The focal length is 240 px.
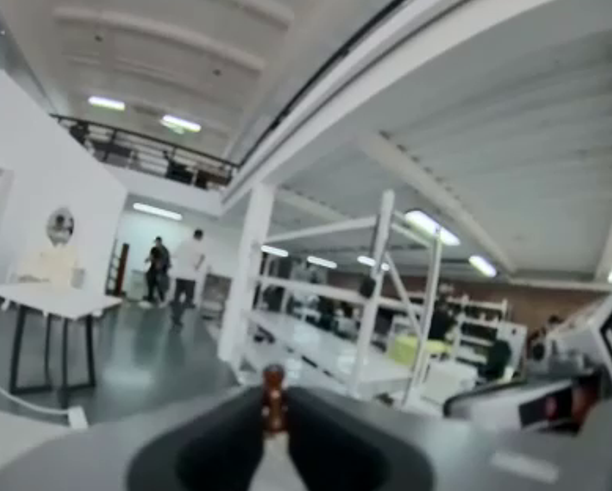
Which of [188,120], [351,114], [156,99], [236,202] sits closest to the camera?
[351,114]

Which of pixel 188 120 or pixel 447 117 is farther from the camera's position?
pixel 188 120

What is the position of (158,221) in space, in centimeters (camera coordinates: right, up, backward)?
(-355.9, 66.6, -508.3)

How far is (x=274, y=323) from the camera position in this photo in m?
2.128

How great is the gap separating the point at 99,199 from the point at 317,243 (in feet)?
10.176

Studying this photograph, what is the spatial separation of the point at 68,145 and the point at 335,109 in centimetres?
368.2

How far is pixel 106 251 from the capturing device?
2.630m

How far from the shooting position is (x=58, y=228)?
2219 mm

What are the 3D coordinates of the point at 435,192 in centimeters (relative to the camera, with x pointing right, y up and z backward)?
(143.5, 59.9, -252.4)

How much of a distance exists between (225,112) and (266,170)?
5.537 meters

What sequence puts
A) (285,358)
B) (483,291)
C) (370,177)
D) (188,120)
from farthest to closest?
(188,120), (483,291), (370,177), (285,358)

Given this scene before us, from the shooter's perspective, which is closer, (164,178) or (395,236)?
(395,236)

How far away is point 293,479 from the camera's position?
0.344 meters

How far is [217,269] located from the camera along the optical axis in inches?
222.96

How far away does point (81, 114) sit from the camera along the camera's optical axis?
5.183 meters

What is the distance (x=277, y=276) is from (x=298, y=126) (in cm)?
149.7

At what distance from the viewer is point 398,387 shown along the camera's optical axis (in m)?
2.880

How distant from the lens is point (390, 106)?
1423 millimetres

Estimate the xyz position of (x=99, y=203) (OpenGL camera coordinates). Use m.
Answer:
(-2.883, 0.677, -2.619)

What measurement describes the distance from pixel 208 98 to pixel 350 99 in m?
6.477

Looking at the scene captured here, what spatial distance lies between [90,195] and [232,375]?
3.146 meters

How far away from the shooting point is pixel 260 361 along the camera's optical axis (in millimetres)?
2076

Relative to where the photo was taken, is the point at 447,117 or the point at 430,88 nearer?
the point at 430,88
